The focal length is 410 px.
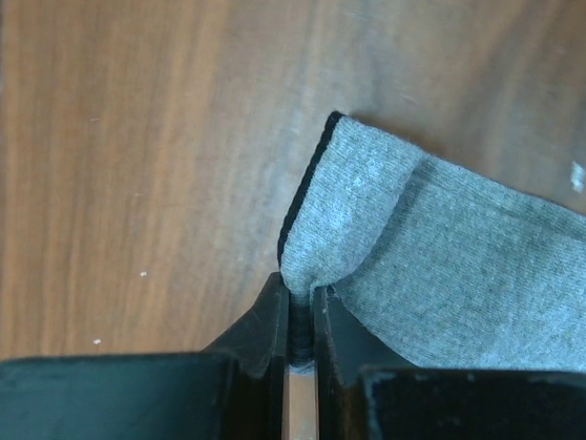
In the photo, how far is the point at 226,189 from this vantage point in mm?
160

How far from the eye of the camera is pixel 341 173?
0.116 meters

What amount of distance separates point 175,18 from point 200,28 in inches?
0.41

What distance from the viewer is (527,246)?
123 mm

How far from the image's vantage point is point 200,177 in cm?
16.3

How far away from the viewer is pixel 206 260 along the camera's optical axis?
17.0cm

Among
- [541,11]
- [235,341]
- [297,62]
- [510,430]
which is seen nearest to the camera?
[510,430]

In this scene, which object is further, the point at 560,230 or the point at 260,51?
the point at 260,51

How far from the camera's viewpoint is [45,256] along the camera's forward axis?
0.653 ft

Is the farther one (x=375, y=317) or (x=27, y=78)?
(x=27, y=78)

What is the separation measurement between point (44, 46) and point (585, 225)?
0.210m

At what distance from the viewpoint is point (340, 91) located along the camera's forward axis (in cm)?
13.9

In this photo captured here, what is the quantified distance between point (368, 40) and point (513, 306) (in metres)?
0.096

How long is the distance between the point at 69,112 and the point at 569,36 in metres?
0.183

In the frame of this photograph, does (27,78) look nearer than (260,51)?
No

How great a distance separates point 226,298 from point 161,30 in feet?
0.346

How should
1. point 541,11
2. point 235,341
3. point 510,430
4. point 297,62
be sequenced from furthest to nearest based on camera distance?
point 297,62 > point 541,11 > point 235,341 > point 510,430

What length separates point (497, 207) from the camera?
0.411 ft

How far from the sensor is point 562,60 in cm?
11.6

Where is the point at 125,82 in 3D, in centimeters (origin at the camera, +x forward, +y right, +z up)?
(16.5, -6.5, 5.4)

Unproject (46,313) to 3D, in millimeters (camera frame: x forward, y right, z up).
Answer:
(207, -123, -47)

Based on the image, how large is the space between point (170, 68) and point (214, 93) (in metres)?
0.020

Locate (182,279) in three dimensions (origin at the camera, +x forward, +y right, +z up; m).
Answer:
(0.176, -0.047, -0.025)
